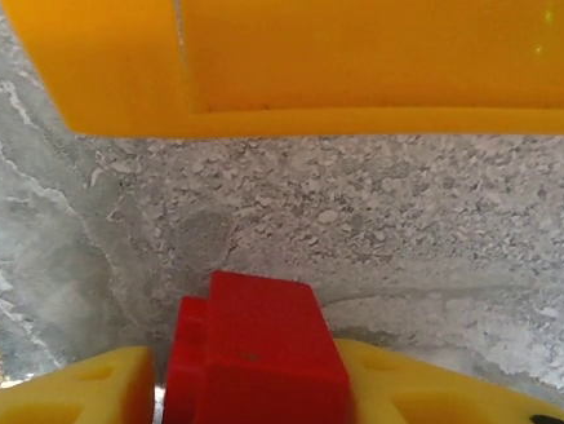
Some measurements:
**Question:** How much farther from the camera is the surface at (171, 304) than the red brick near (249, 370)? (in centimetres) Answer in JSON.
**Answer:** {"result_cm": 2.8}

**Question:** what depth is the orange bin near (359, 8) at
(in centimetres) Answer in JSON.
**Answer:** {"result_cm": 4.7}

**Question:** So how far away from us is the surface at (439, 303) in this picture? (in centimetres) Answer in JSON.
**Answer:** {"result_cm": 10.2}

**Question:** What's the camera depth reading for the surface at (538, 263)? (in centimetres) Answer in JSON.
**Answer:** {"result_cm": 10.2}

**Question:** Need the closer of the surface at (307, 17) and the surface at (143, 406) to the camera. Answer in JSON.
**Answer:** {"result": "surface at (307, 17)"}

